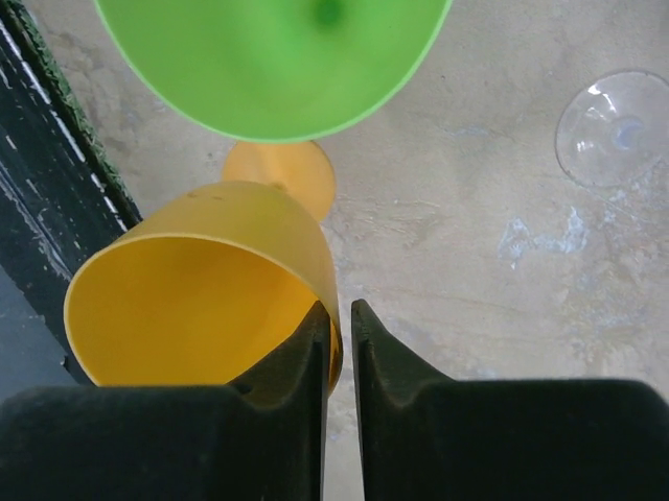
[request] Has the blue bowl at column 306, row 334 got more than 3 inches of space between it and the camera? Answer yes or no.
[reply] Blue bowl not visible
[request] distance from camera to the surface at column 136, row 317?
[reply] 6.1 inches
